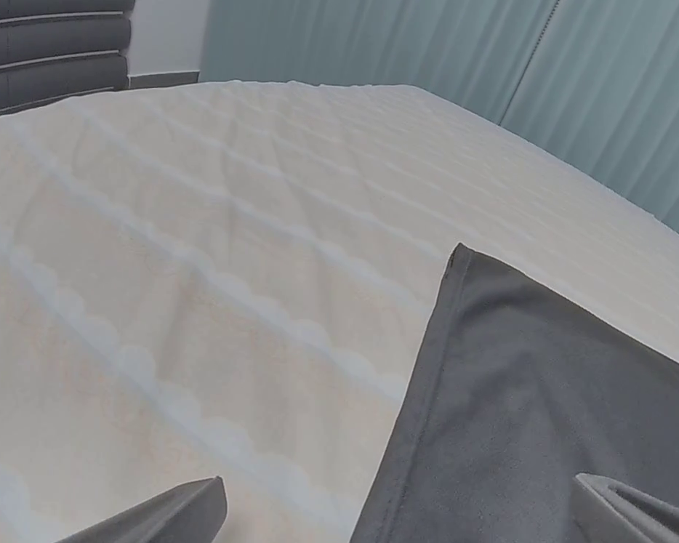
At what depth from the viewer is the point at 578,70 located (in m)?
1.15

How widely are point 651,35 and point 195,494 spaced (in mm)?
1696

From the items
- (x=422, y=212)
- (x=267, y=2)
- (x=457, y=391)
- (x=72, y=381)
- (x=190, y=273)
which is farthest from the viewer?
(x=267, y=2)

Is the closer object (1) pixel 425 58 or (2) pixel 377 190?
(2) pixel 377 190

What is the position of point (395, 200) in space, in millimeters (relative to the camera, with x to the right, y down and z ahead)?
(56, -72, 380)

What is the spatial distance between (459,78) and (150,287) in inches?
60.72

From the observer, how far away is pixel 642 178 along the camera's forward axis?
116.8cm

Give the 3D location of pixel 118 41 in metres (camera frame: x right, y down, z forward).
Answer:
(-1.052, -1.068, 1.508)

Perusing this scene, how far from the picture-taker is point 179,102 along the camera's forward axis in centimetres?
44.6

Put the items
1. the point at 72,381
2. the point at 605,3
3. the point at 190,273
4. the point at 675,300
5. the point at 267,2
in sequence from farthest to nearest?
the point at 267,2 > the point at 605,3 > the point at 675,300 > the point at 190,273 > the point at 72,381

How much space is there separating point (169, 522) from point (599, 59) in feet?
5.40

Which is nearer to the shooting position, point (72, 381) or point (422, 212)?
point (72, 381)

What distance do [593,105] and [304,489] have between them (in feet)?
5.20

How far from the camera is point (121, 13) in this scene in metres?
1.45

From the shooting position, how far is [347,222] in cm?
31.6

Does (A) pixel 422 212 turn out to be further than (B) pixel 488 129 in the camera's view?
No

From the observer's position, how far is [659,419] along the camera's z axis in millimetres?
210

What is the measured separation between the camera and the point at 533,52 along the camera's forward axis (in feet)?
3.96

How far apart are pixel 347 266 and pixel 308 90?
1.803 ft

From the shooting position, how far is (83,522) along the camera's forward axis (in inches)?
4.20

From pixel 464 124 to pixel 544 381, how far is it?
850 millimetres

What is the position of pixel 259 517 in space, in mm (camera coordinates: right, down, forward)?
(-33, 93, 127)

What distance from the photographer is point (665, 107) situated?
102.4 centimetres
